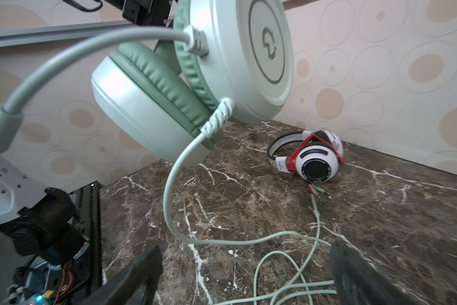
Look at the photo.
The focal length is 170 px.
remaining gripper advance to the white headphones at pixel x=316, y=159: 29 centimetres
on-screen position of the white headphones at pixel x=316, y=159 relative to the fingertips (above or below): above
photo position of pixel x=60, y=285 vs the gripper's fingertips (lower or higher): lower
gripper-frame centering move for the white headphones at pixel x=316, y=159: right: 17 centimetres; down: 11 centimetres
